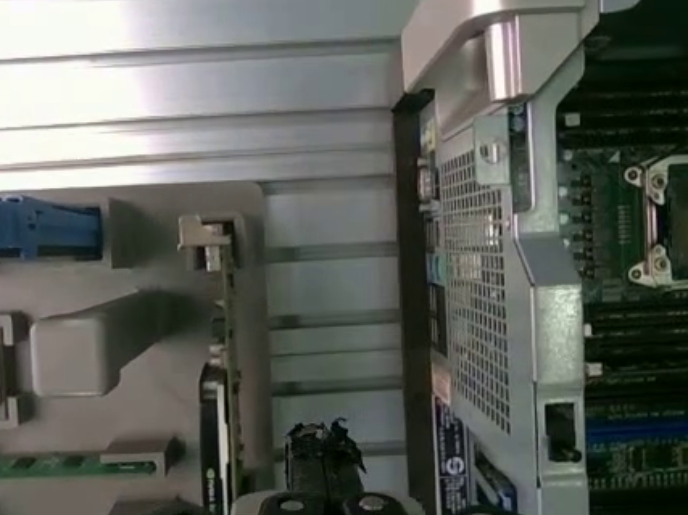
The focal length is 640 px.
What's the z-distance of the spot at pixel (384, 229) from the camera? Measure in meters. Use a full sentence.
From the viewpoint of this photo, the spot at pixel (384, 229) is 0.377 m away.
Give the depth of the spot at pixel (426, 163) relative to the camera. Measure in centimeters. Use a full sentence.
Along the camera's viewing axis, the spot at pixel (426, 163) is 34.9 cm out.
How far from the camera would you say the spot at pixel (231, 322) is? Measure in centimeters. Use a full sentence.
The depth of the spot at pixel (231, 322) is 29.4 cm.
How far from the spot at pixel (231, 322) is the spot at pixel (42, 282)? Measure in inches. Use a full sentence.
In the real scene, the spot at pixel (42, 282) and the spot at pixel (231, 322) are separated by 5.3 in, point to point.
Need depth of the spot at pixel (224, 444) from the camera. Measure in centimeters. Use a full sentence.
The estimated depth of the spot at pixel (224, 444) from the camera is 29.1 cm.
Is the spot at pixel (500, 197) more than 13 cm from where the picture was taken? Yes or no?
yes
